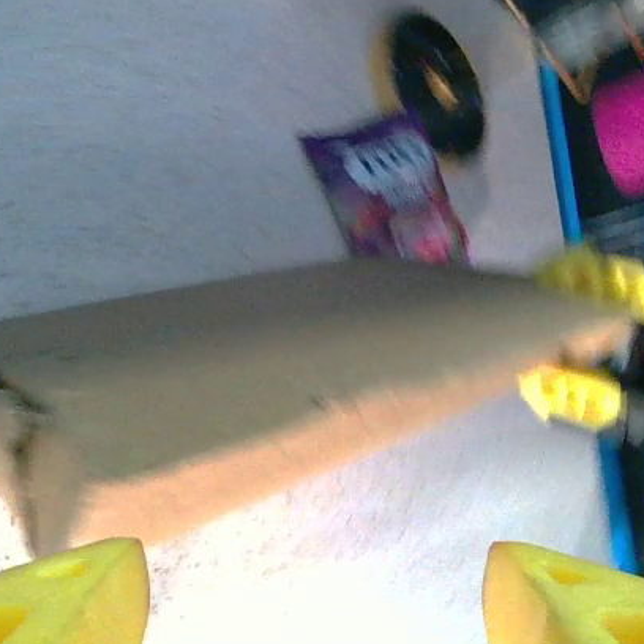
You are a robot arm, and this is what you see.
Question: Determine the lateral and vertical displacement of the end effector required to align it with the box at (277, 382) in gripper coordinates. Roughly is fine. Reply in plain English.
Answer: In the tool frame, pointing the fingers straight at the box at (277, 382) calls for a shift of 1 cm to the left and 3 cm down.

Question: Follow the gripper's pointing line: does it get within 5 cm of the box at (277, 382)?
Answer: yes

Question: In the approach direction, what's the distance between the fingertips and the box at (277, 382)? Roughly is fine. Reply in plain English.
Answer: The approach-axis offset between the TCP and the box at (277, 382) is 11 cm.

